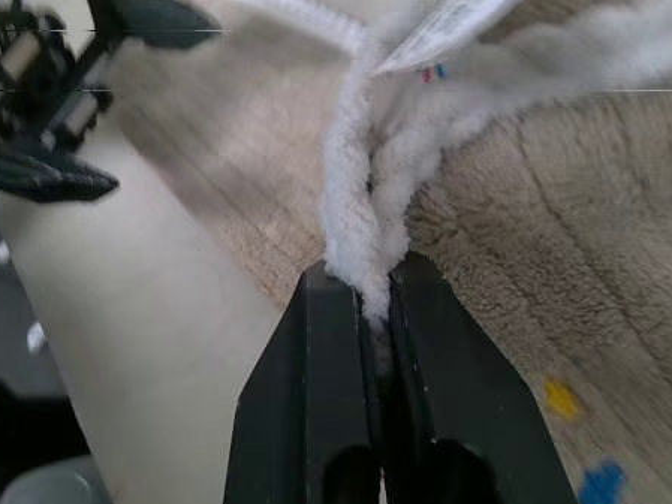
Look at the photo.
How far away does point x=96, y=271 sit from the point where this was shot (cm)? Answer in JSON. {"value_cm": 28.7}
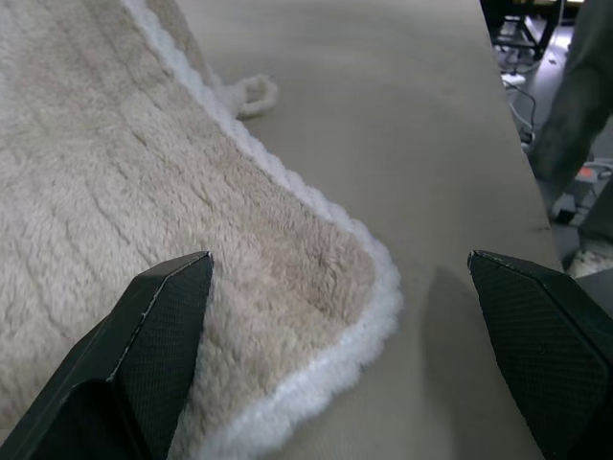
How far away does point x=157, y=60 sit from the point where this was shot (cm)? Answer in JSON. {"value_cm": 12.7}
